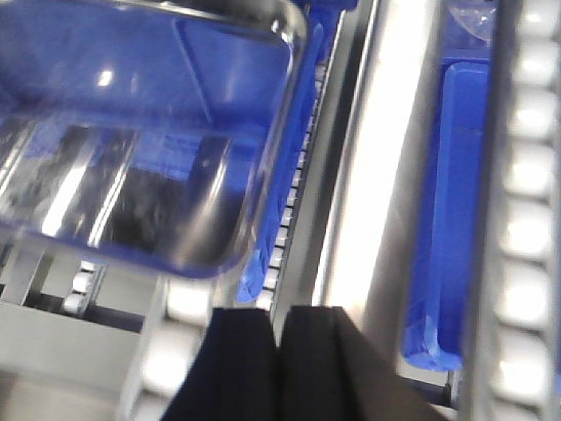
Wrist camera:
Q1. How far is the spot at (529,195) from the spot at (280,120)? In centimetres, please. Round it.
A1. 14

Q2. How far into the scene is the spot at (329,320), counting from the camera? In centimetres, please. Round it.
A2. 11

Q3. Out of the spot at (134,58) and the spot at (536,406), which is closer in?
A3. spot at (536,406)

